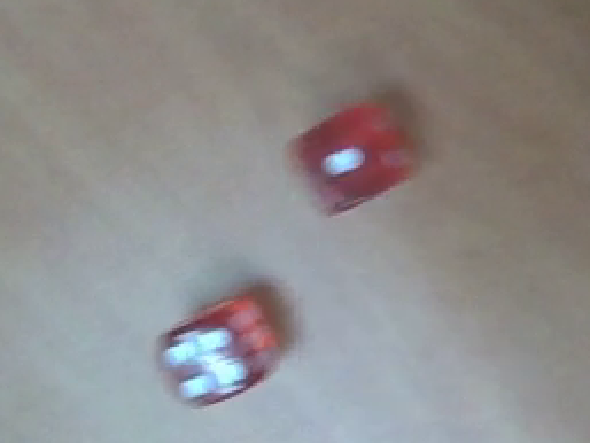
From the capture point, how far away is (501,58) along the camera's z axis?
165 millimetres

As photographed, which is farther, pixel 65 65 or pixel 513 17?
pixel 65 65

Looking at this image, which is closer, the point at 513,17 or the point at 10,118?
the point at 513,17

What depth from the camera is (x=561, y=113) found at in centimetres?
16.3

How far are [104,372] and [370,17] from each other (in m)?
0.09

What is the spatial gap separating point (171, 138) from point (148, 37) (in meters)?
0.02

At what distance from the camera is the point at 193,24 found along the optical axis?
178 millimetres

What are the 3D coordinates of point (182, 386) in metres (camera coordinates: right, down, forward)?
(-0.021, 0.031, 0.173)

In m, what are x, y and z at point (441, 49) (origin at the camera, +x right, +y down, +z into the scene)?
(0.027, -0.032, 0.167)

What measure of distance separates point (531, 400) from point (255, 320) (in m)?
0.06

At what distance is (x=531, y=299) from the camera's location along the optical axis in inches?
6.67

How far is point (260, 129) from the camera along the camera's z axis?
17.8cm

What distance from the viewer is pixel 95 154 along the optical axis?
0.614ft

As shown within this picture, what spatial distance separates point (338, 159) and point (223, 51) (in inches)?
1.36

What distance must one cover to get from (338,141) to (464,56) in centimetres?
2.9

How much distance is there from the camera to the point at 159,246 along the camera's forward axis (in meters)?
0.19

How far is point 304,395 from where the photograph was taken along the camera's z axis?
184mm

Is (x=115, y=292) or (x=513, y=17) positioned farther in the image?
(x=115, y=292)

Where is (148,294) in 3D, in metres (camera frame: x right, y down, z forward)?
(-0.029, 0.015, 0.189)

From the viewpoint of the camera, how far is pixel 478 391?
0.17m

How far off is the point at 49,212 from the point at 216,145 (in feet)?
0.12
